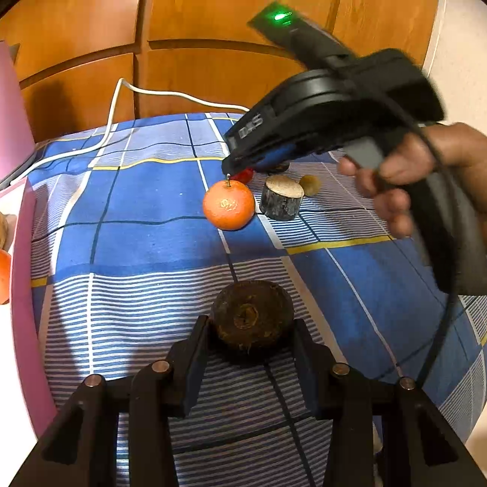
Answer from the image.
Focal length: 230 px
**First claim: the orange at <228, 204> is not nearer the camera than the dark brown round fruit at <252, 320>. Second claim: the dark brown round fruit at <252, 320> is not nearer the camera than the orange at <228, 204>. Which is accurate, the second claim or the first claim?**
The first claim

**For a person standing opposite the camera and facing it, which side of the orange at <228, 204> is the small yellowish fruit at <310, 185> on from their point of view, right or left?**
Left

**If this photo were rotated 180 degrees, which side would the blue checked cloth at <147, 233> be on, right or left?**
Right

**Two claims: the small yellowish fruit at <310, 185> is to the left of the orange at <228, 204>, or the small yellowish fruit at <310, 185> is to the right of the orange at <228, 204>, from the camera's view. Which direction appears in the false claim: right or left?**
Left

